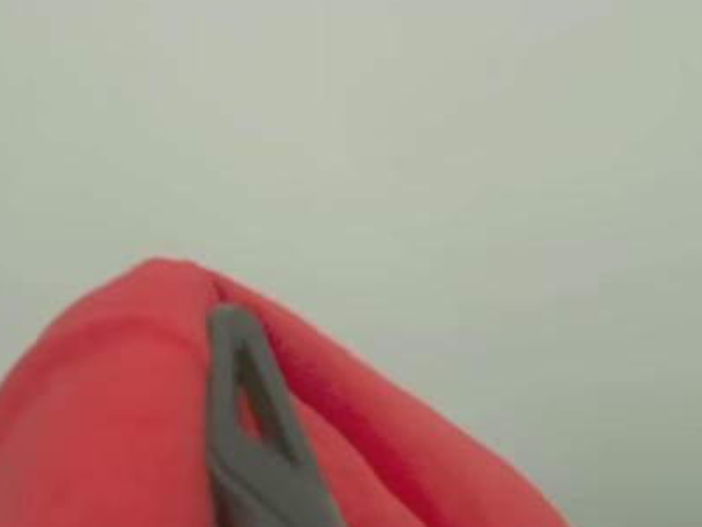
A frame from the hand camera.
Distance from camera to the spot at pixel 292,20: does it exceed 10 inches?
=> Yes
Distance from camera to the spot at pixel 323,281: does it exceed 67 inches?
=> No
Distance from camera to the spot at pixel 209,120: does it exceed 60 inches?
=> No
